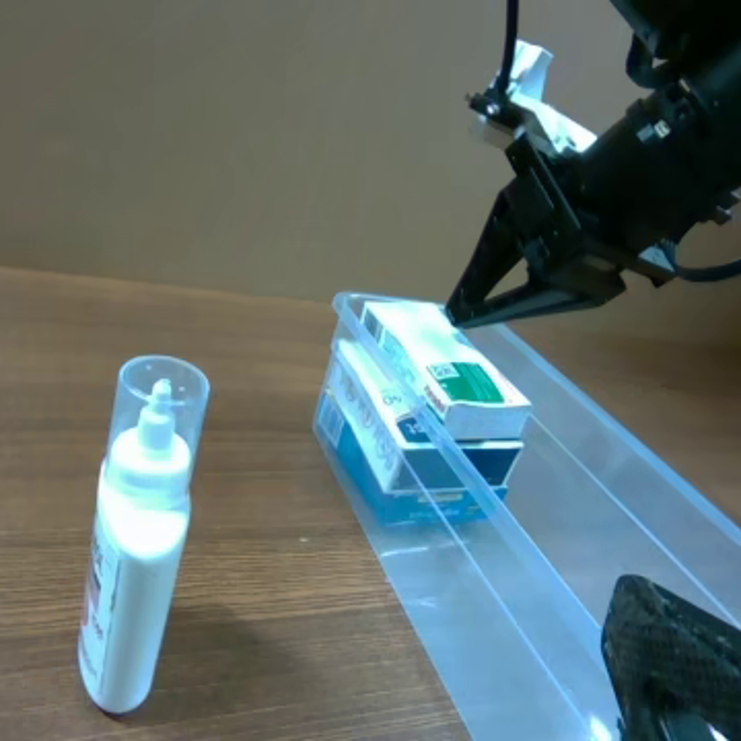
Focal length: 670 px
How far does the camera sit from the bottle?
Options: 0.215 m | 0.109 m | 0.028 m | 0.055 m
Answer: 0.215 m
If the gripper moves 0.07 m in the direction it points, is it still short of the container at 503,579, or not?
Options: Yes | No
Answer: Yes
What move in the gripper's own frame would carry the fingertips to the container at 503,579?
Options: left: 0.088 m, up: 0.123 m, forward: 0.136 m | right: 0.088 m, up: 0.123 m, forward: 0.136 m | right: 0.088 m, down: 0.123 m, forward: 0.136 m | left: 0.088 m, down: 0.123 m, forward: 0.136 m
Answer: right: 0.088 m, down: 0.123 m, forward: 0.136 m
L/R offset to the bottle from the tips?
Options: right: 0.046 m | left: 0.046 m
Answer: left: 0.046 m
